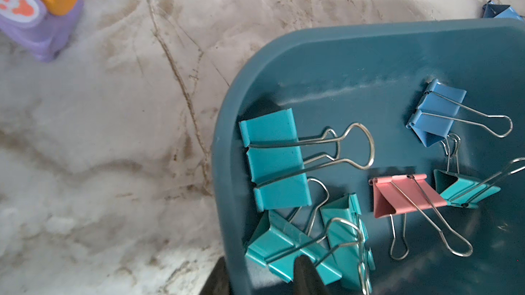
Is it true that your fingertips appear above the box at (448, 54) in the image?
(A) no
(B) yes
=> A
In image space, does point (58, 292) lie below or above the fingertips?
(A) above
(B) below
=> B
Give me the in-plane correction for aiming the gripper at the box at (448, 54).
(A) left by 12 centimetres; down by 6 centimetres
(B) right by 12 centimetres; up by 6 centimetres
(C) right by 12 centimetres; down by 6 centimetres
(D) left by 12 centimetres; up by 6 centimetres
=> B
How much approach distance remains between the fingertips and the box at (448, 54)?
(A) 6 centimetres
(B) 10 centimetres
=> B
